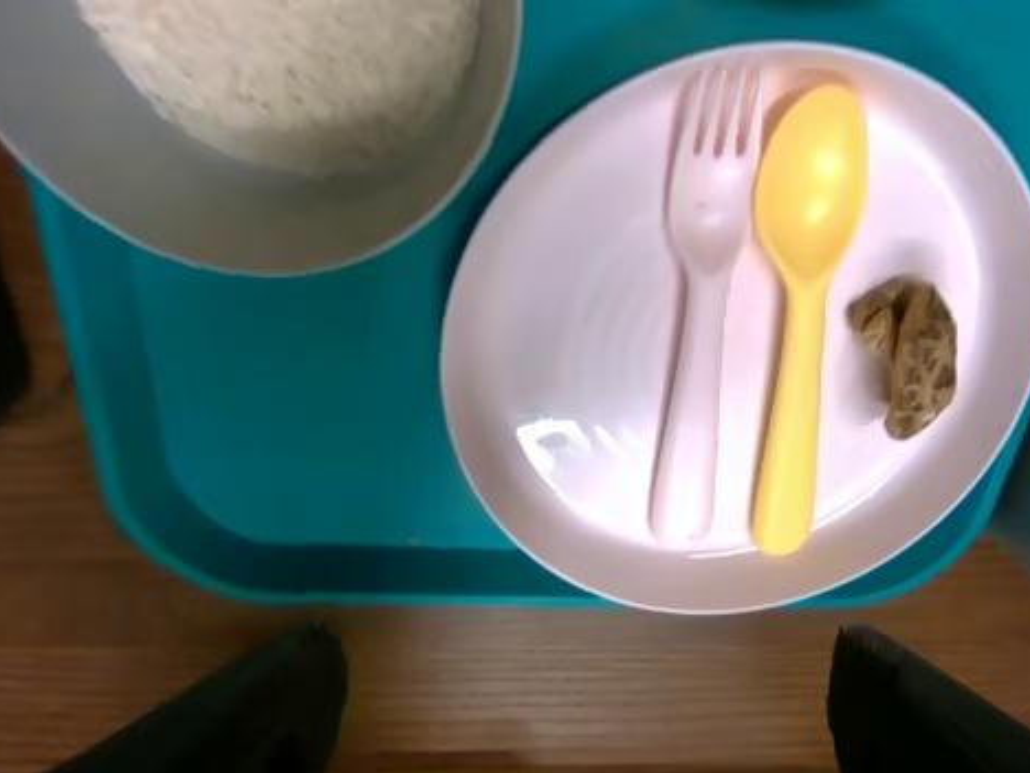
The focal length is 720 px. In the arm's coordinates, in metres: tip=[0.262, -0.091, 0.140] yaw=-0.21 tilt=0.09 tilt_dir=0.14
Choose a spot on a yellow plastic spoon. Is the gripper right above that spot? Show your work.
Yellow plastic spoon: pixel (806, 287)
Spot straight below the gripper: (550, 320)
Gap right in the image ≈ 0.078 m
Gap up in the image ≈ 0.012 m
Image right, in the arm's axes = (cos(yaw), sin(yaw)) = (cos(-0.21), sin(-0.21)) = (0.978, -0.208)
Image up, in the arm's axes = (-sin(yaw), cos(yaw)) = (0.208, 0.978)
Move = gap right · image right + gap up · image up = 0.078 · (0.978, -0.208) + 0.012 · (0.208, 0.978) = (0.079, -0.004) m
Target = tip + move = (0.262, -0.091) + (0.079, -0.004) = (0.341, -0.095) m
Distance to move = √(0.079² + (-0.004)²) = 0.079 m
Lined up (within 0.02 m)? 0.079 ≥ 0.02, so no
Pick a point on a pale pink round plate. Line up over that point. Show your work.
Pale pink round plate: pixel (588, 375)
Spot straight below the gripper: (550, 320)
Gap right in the image ≈ 0.012 m
Gap up in the image ≈ -0.020 m
Image right, in the arm's axes = (cos(yaw), sin(yaw)) = (cos(-0.21), sin(-0.21)) = (0.978, -0.208)
Image up, in the arm's axes = (-sin(yaw), cos(yaw)) = (0.208, 0.978)
Move = gap right · image right + gap up · image up = 0.012 · (0.978, -0.208) + (-0.020) · (0.208, 0.978) = (0.008, -0.022) m
Target = tip + move = (0.262, -0.091) + (0.008, -0.022) = (0.270, -0.113) m
Distance to move = √(0.008² + (-0.022)²) = 0.023 m
Lined up before the move (within 0.02 m)? 0.023 ≥ 0.02, so no
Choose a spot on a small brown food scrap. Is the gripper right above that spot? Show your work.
Small brown food scrap: pixel (910, 353)
Spot straight below the gripper: (550, 320)
Gap right in the image ≈ 0.108 m
Gap up in the image ≈ -0.006 m
Image right, in the arm's axes = (cos(yaw), sin(yaw)) = (cos(-0.21), sin(-0.21)) = (0.978, -0.208)
Image up, in the arm's axes = (-sin(yaw), cos(yaw)) = (0.208, 0.978)
Move = gap right · image right + gap up · image up = 0.108 · (0.978, -0.208) + (-0.006) · (0.208, 0.978) = (0.104, -0.028) m
Target = tip + move = (0.262, -0.091) + (0.104, -0.028) = (0.366, -0.119) m
Distance to move = √(0.104² + (-0.028)²) = 0.108 m
Lined up (within 0.02 m)? 0.108 ≥ 0.02, so no
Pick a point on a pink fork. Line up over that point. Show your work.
Pink fork: pixel (698, 309)
Spot straight below the gripper: (550, 320)
Gap right in the image ≈ 0.046 m
Gap up in the image ≈ 0.003 m
Image right, in the arm's axes = (cos(yaw), sin(yaw)) = (cos(-0.21), sin(-0.21)) = (0.978, -0.208)
Image up, in the arm's axes = (-sin(yaw), cos(yaw)) = (0.208, 0.978)
Move = gap right · image right + gap up · image up = 0.046 · (0.978, -0.208) + 0.003 · (0.208, 0.978) = (0.046, -0.007) m
Target = tip + move = (0.262, -0.091) + (0.046, -0.007) = (0.308, -0.098) m
Distance to move = √(0.046² + (-0.007)²) = 0.047 m
Lined up before the move (within 0.02 m)? 0.047 ≥ 0.02, so no
